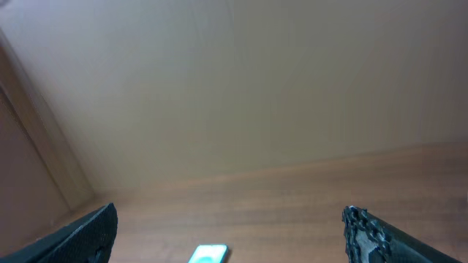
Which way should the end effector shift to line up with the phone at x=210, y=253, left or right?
Left.

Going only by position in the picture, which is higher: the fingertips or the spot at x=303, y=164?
The spot at x=303, y=164.

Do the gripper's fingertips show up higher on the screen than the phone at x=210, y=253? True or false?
True.

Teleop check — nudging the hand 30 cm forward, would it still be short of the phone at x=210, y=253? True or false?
False.

